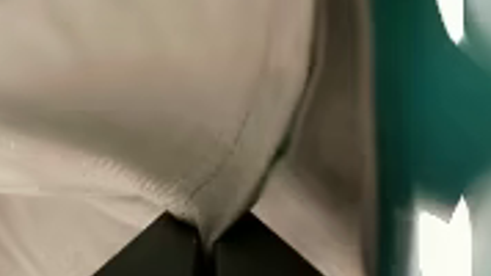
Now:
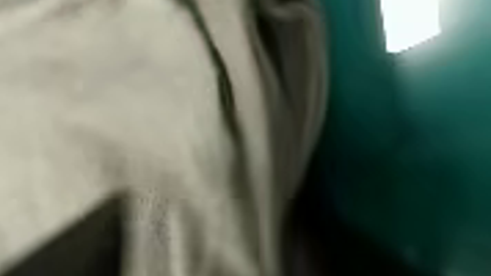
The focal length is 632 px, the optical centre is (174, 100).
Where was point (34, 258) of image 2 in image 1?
on the gripper
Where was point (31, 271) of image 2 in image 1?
on the gripper
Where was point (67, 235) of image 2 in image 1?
on the gripper
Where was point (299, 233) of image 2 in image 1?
on the gripper
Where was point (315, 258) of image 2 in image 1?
on the gripper
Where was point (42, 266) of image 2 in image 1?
on the gripper
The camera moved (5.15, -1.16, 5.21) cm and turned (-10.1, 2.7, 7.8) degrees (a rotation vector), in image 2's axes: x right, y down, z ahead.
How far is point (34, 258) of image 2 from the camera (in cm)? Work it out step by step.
Match in image 1: it moves with the camera, so can't triangulate
Estimated depth: about 14.5 cm
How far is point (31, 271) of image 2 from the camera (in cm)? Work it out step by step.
Match in image 1: it moves with the camera, so can't triangulate
Estimated depth: about 13.9 cm
